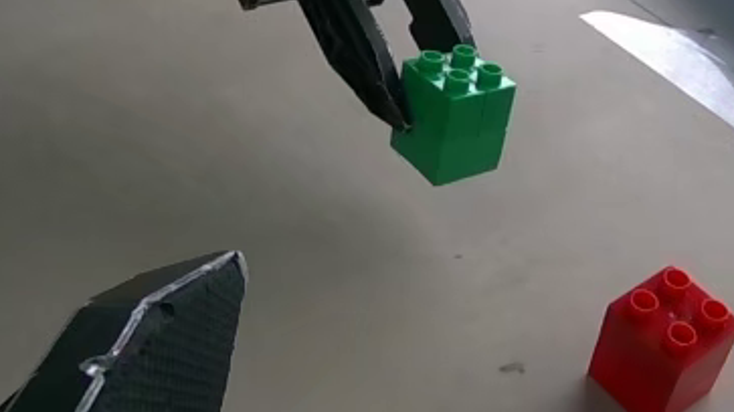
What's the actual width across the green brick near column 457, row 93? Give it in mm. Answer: 35 millimetres
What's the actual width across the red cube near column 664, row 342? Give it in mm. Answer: 44 millimetres
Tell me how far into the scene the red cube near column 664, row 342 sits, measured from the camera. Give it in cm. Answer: 23.0 centimetres
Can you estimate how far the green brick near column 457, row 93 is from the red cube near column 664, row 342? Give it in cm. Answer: 10.5 centimetres
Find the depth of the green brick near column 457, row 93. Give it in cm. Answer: 27.2 centimetres
